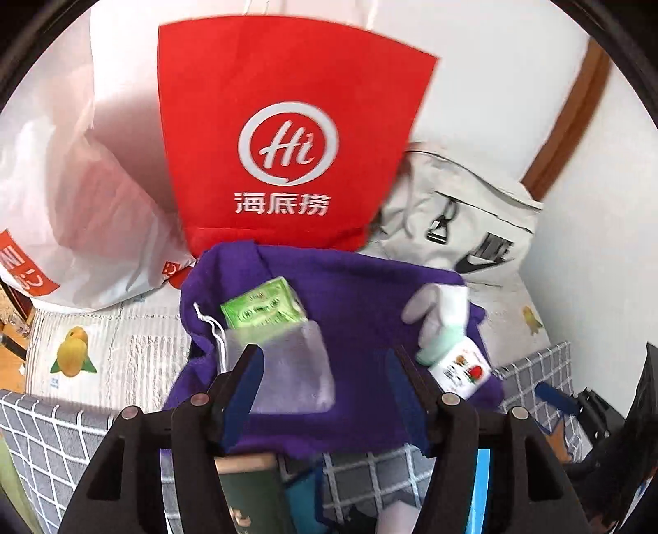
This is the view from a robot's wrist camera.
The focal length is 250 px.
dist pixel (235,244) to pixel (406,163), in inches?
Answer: about 9.3 inches
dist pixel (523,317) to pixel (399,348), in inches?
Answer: about 17.4 inches
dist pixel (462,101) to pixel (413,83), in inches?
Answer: about 9.2 inches
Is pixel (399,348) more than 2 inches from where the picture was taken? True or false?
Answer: true
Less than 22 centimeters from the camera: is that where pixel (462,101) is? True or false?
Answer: false
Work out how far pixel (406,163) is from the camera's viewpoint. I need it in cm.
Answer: about 28.6 centimeters
